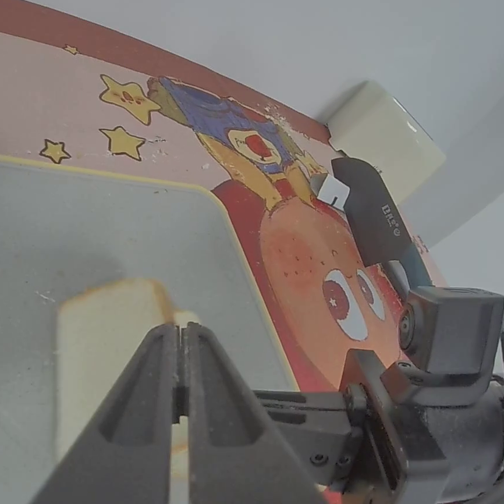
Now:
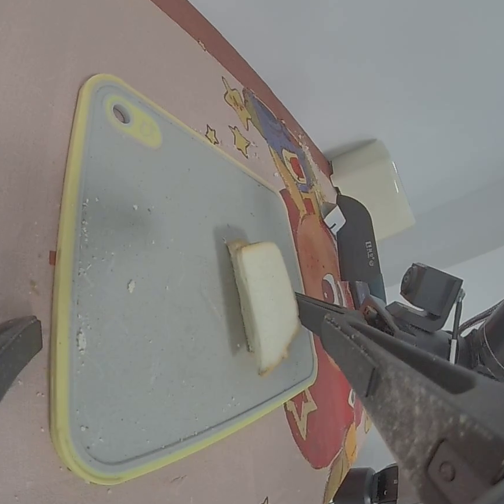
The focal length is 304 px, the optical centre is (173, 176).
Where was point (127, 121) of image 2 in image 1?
out of view
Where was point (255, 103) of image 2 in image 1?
[174, 90]
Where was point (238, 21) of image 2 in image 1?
[125, 8]
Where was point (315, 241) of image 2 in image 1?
[303, 232]
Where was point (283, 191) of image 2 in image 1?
[222, 185]
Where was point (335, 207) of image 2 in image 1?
[328, 177]
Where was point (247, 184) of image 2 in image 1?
[124, 197]
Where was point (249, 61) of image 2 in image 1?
[166, 48]
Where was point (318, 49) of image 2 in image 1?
[239, 1]
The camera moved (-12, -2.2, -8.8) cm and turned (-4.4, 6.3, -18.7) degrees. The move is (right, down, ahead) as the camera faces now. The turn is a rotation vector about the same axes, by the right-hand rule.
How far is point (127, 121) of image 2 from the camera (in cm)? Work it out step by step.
Same point in image 1: out of view, so can't triangulate
Estimated depth ≈ 17.7 cm
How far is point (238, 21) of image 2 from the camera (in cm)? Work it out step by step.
Same point in image 1: (125, 8)
Lens distortion: too large to triangulate
Estimated depth ≈ 42.2 cm
